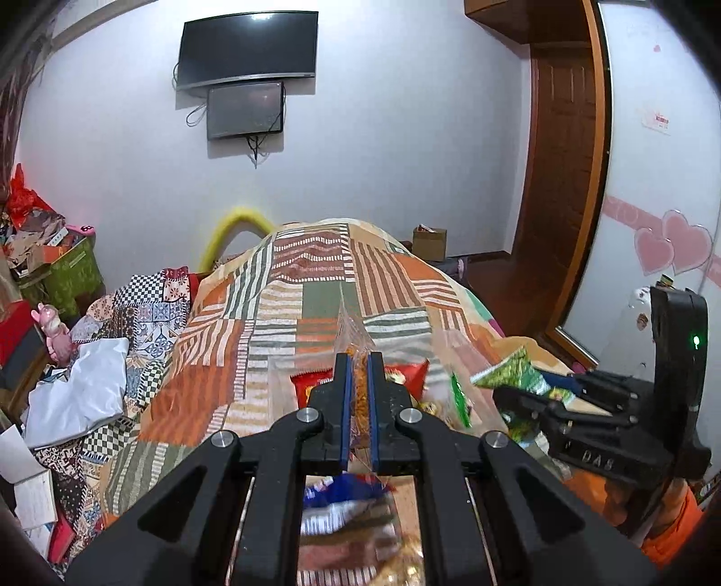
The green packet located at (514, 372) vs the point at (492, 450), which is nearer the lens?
point at (492, 450)

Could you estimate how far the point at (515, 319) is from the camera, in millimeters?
1526

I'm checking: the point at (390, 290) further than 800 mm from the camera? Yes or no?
no

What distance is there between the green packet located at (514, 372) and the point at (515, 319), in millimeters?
1588

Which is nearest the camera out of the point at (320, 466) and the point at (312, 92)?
point at (320, 466)

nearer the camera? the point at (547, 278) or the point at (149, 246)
point at (149, 246)

